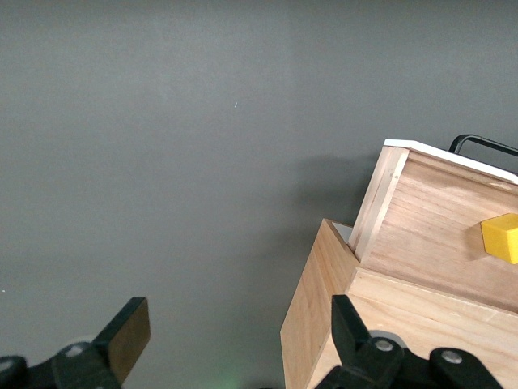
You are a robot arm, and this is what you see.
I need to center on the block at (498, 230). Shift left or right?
To bring the tool in line with the block at (498, 230), nudge it right.

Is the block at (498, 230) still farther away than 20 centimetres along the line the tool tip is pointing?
Yes.

